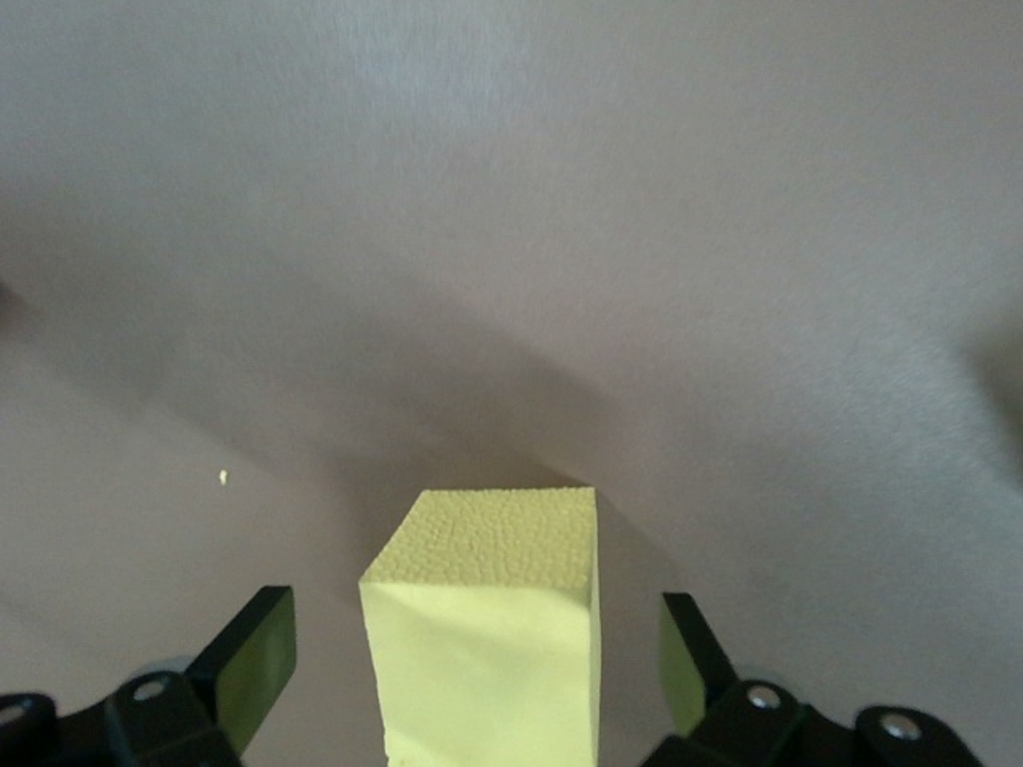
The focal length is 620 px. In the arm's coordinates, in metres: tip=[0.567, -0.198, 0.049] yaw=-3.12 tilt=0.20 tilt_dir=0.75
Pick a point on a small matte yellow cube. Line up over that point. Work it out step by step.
Small matte yellow cube: pixel (481, 603)
Spot straight below the gripper: (477, 624)
Gap right in the image ≈ 0.003 m
Gap up in the image ≈ 0.010 m
Image right, in the arm's axes = (cos(yaw), sin(yaw)) = (cos(-3.12), sin(-3.12)) = (-1.000, -0.022)
Image up, in the arm's axes = (-sin(yaw), cos(yaw)) = (0.022, -1.000)
Move = gap right × image right + gap up × image up = 0.003 × (-1.000, -0.022) + 0.010 × (0.022, -1.000) = (-0.003, -0.010) m
Goal = tip + move = (0.567, -0.198) + (-0.003, -0.010) = (0.564, -0.208) m
Distance to move = √((-0.003)² + (-0.010)²) = 0.010 m
Lined up before the move (within 0.02 m)? 0.010 < 0.02, so yes
